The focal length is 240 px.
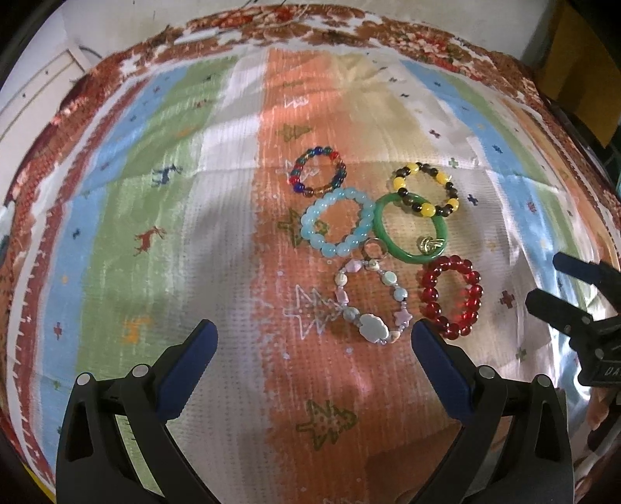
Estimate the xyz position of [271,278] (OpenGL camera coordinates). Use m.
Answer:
(-0.031, -0.016, -0.171)

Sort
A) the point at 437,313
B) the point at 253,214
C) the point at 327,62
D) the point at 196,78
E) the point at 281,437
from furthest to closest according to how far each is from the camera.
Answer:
the point at 327,62 > the point at 196,78 > the point at 253,214 > the point at 437,313 > the point at 281,437

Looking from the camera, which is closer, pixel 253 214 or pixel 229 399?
pixel 229 399

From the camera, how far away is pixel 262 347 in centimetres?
14.8

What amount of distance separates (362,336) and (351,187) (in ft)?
0.441

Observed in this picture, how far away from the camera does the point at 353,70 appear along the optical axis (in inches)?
13.57

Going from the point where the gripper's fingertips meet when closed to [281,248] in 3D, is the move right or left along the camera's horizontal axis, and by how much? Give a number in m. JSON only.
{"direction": "left", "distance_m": 0.025}

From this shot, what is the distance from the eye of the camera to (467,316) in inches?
6.53

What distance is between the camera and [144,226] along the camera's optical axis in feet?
0.594

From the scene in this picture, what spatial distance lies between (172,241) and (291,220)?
0.342ft

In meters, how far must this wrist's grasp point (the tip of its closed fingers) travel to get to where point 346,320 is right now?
0.041

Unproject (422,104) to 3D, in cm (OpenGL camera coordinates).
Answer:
(17.4, 24.6, -30.2)

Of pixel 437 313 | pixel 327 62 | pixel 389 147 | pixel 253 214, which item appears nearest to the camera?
pixel 437 313

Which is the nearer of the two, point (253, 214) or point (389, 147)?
point (253, 214)

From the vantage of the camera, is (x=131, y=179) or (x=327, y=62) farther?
(x=327, y=62)

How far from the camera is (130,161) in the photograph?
21.8cm

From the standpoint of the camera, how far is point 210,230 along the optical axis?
0.606 ft

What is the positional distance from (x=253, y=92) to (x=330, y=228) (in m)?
0.265

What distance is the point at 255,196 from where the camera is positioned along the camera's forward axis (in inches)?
8.02

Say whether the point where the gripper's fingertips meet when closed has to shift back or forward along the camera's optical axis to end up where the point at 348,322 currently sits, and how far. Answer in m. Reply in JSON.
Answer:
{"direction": "forward", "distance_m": 0.033}

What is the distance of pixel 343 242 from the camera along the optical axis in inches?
7.49

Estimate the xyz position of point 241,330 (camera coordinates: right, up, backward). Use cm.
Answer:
(-5.0, -5.1, -15.1)

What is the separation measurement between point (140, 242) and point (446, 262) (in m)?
0.273

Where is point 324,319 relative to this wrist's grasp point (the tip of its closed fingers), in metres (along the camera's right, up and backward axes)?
(0.007, -0.009, -0.032)

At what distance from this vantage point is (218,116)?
260mm

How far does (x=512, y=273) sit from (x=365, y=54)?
535 millimetres

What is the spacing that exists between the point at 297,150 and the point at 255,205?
0.084 m
